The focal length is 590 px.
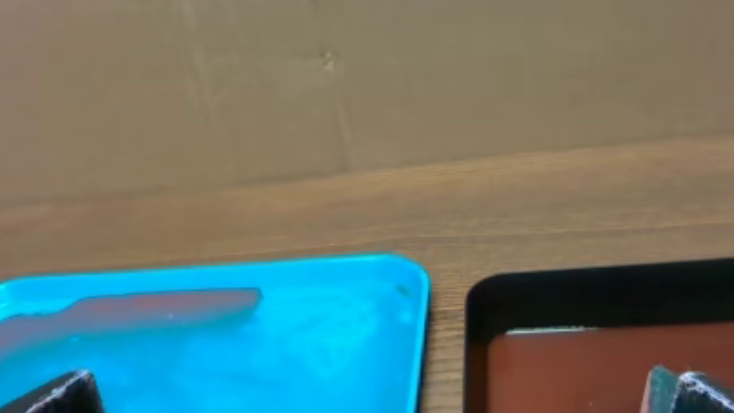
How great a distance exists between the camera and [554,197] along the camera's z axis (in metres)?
0.522

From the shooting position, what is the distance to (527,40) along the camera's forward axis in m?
0.562

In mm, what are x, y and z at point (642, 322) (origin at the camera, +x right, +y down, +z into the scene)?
(166, 70, 352)

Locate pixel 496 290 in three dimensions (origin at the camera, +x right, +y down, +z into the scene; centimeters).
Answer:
(7.9, 5.1, 36.1)

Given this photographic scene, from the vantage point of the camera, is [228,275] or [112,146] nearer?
[228,275]

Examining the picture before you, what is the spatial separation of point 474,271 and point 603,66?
0.265m

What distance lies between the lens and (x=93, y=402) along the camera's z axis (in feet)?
0.311

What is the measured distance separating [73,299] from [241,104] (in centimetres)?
26.0

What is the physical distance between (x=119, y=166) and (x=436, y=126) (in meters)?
0.383

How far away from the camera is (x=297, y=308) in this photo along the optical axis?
0.442 m

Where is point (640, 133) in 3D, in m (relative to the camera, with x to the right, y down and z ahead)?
(0.275, -0.073, 0.584)

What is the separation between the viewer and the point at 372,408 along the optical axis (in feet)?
1.114

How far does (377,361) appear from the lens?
0.375 metres

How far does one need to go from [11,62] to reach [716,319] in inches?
28.82

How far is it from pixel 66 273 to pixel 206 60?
25.5 centimetres

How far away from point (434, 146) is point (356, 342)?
0.291m

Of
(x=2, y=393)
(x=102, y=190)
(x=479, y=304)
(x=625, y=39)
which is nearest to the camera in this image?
(x=479, y=304)

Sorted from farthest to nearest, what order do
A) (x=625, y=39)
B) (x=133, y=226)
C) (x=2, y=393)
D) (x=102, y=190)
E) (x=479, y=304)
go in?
(x=102, y=190) → (x=133, y=226) → (x=625, y=39) → (x=2, y=393) → (x=479, y=304)

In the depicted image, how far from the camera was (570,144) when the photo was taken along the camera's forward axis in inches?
23.67

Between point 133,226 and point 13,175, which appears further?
point 13,175

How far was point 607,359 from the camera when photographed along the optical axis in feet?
1.101

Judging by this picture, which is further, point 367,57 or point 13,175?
point 13,175

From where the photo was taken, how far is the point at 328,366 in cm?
37.8
